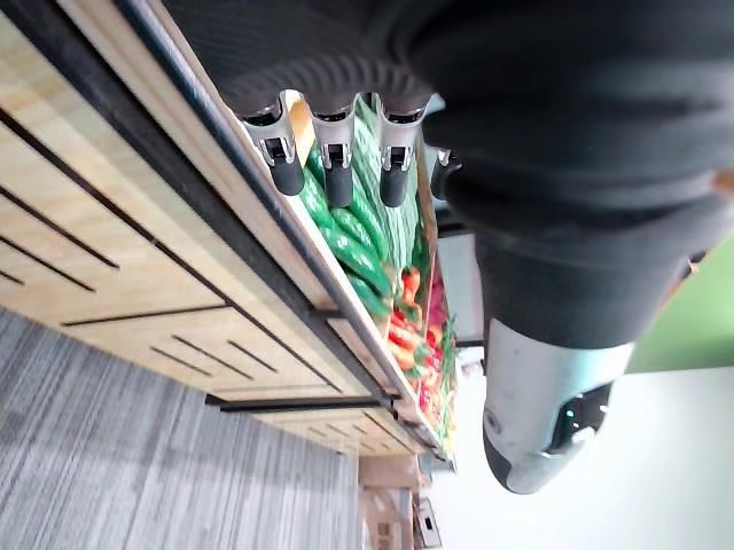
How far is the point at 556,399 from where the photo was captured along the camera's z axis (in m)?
0.09

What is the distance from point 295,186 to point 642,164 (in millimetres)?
137

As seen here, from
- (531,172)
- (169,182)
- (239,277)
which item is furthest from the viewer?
(239,277)

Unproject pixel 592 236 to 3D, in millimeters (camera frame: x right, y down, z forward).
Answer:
(39, -9, 62)

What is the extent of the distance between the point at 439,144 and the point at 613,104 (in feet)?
0.11

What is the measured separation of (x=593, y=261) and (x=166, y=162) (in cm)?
38.2

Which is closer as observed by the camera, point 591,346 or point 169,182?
point 591,346

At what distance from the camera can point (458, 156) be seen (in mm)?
74

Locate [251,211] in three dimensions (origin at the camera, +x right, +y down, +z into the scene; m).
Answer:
(-0.136, -0.081, 0.376)

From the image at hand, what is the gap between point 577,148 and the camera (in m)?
0.05

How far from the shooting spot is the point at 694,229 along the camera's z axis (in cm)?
6.4

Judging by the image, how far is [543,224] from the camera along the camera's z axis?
6.4 centimetres

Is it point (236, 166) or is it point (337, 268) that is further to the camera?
point (337, 268)

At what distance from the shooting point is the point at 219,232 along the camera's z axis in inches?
16.45

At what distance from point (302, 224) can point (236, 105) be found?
29.3cm

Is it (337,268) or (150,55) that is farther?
(337,268)

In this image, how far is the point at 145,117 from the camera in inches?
11.69

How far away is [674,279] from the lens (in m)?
0.07

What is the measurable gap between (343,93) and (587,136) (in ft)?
0.22

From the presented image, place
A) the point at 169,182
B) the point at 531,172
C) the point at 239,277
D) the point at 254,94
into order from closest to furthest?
the point at 531,172
the point at 254,94
the point at 169,182
the point at 239,277

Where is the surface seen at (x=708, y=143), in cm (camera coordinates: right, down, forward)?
(5.3, -2.3, 5.4)

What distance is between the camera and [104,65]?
0.855ft

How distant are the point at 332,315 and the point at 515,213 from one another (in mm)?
521
